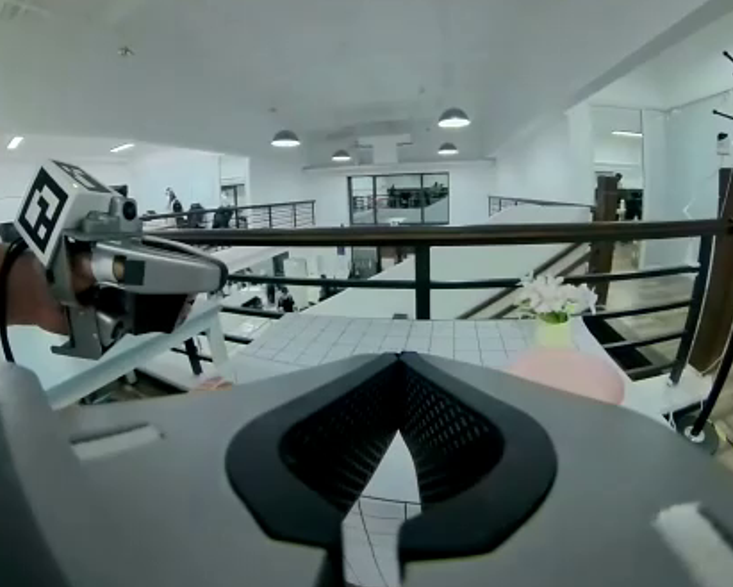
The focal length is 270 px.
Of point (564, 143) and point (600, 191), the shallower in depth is point (600, 191).
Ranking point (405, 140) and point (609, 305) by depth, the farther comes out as point (405, 140).
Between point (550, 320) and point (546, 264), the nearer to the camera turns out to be point (550, 320).
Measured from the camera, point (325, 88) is 13.2 ft away.
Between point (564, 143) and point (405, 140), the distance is 13.5 ft.
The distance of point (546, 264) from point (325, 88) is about 15.4 ft.
